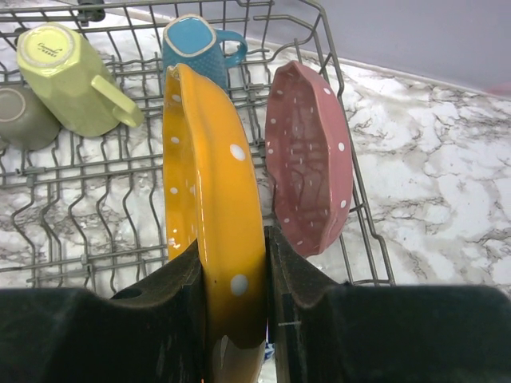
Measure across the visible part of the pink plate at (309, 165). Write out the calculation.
True span ≈ 16.6 cm
Edge pixels: (298, 62), (319, 252)
Apparent span = √((319 − 298)² + (252 − 62)²) = 191 px
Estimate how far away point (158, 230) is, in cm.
38.8
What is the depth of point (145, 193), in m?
0.40
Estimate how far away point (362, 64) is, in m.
0.48
